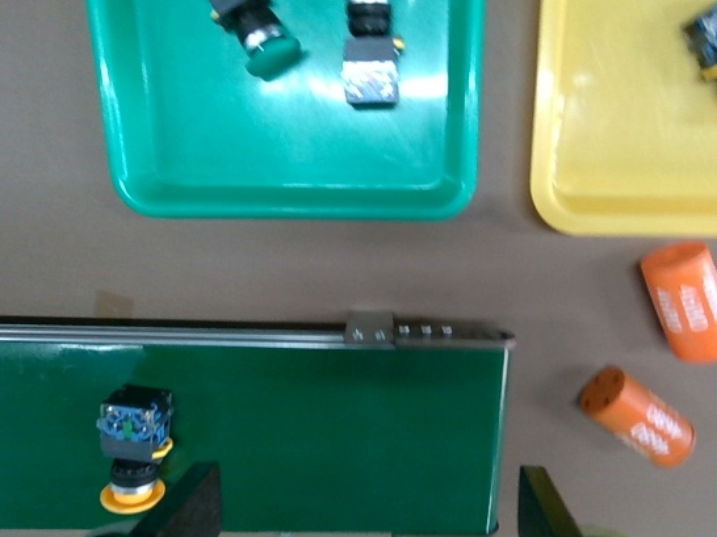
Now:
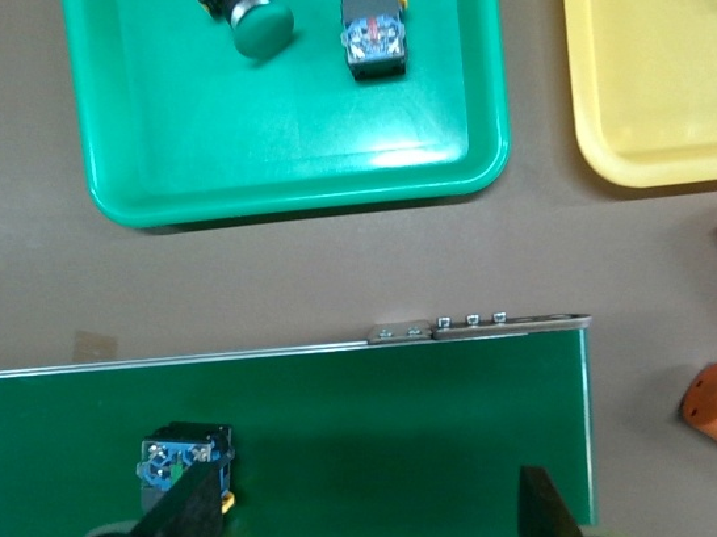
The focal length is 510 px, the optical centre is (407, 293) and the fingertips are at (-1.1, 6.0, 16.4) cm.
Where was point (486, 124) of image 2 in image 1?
[458, 167]
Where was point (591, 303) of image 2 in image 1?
[523, 311]
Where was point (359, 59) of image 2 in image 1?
[356, 99]
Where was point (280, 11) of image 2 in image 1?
[290, 45]
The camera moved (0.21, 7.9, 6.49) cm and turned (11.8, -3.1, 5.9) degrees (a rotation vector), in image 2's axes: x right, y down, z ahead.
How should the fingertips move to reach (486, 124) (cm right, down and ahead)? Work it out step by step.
In image 1: (458, 167)
Lens distortion: small
Corrected for the turn = (458, 167) rotated by (-11.8, 3.1, -5.9) degrees = (477, 268)
Parallax in y = 268 - 124 = 144 px
Pixels from centre = 268 - 293 = -25 px
Depth = (focal length * move down - pixels from centre * move ahead) / parallax = (510 * 7.9 - (-25) * 6.49) / 144 = (4029 - (-162.25)) / 144 = 4191.25 / 144 = 29.1 cm
Right of the camera = (x - centre x) * depth / focal length = (486 - 407) * 29.1 / 510 = 4.5 cm
Down from the camera = (y - centre y) * depth / focal length = (124 - 293) * 29.1 / 510 = -9.6 cm
Offset = (right, down, depth) - fingertips = (4.5, -9.6, 29.1) - (-1.1, 6.0, 16.4) = (5.6, -15.6, 12.7) cm
Between the fingers? no
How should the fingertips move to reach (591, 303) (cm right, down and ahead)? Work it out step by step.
In image 1: (523, 311)
Lens distortion: small
Corrected for the turn = (523, 311) rotated by (-11.8, 3.1, -5.9) degrees = (563, 405)
Parallax in y = 405 - 303 = 102 px
Pixels from centre = 405 - 293 = 112 px
Depth = (focal length * move down - pixels from centre * move ahead) / parallax = (510 * 7.9 - 112 * 6.49) / 102 = (4029 - 726.88) / 102 = 3302.12 / 102 = 32.4 cm
Right of the camera = (x - centre x) * depth / focal length = (591 - 407) * 32.4 / 510 = 11.7 cm
Down from the camera = (y - centre y) * depth / focal length = (303 - 293) * 32.4 / 510 = 0.6 cm
Offset = (right, down, depth) - fingertips = (11.7, 0.6, 32.4) - (-1.1, 6.0, 16.4) = (12.8, -5.4, 16.0) cm
Between the fingers? no
